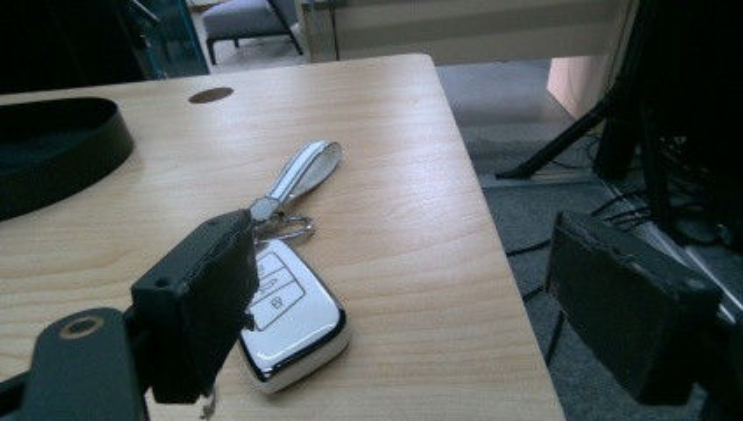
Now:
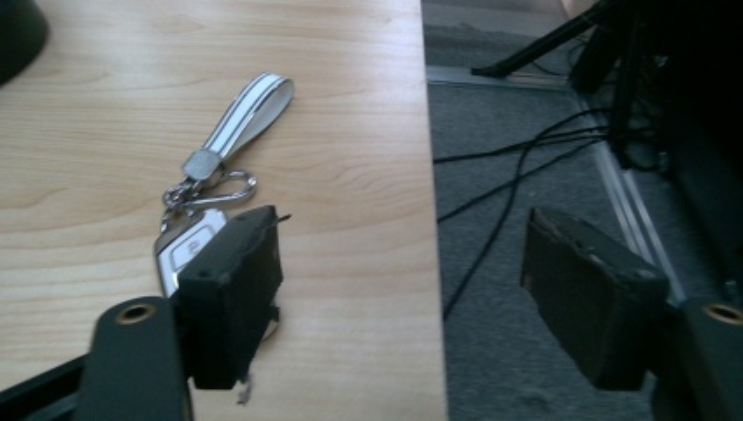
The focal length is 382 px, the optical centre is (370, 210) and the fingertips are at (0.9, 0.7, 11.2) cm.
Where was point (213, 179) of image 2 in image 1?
[273, 224]
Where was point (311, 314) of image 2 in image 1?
[382, 330]
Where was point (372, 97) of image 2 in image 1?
[413, 152]
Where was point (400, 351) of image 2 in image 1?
[491, 357]
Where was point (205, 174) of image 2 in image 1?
[266, 215]
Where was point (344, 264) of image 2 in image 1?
[411, 281]
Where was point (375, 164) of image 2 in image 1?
[426, 198]
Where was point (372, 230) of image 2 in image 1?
[435, 250]
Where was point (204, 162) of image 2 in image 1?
[265, 206]
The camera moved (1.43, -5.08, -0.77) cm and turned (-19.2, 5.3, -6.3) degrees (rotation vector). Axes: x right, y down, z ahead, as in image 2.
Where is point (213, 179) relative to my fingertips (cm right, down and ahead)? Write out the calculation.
In image 1: (273, 224)
Lens distortion: small
Without the rotation = (273, 224) rotated by (19.2, -5.3, 6.3) degrees = (234, 77)
Disparity in y = 77 - 179 = -102 px
Pixels from centre = 77 - 210 = -133 px
Depth = (focal length × move down - pixels from centre × move ahead) / disparity = (382 × (-5.08) - (-133) × (-0.77)) / (-102) = (-1940.56 - 102.41) / (-102) = -2042.97 / (-102) = 20.0 cm
Right of the camera = (x - centre x) × depth / focal length = (213 - 370) × 20.0 / 382 = -8.2 cm
Down from the camera = (y - centre y) × depth / focal length = (179 - 210) × 20.0 / 382 = -1.6 cm
From the fingertips = (right, down, depth) - fingertips = (-8.2, -1.6, 20.0) - (0.9, 0.7, 11.2) = (-9.1, -2.3, 8.8) cm
Would the fingertips close on that exact spot? no
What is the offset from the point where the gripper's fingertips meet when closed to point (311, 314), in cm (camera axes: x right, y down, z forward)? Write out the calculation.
In image 1: (382, 330)
Lens distortion: small
Without the rotation = (382, 330) rotated by (19.2, -5.3, 6.3) degrees = (341, 197)
Disparity in y = 197 - 314 = -117 px
Pixels from centre = 197 - 210 = -13 px
Depth = (focal length × move down - pixels from centre × move ahead) / disparity = (382 × (-5.08) - (-13) × (-0.77)) / (-117) = (-1940.56 - 10.01) / (-117) = -1950.57 / (-117) = 16.7 cm
Right of the camera = (x - centre x) × depth / focal length = (311 - 370) × 16.7 / 382 = -2.6 cm
Down from the camera = (y - centre y) × depth / focal length = (314 - 210) × 16.7 / 382 = 4.5 cm
From the fingertips = (right, down, depth) - fingertips = (-2.6, 4.5, 16.7) - (0.9, 0.7, 11.2) = (-3.5, 3.8, 5.5) cm
Would the fingertips close on that exact spot? no
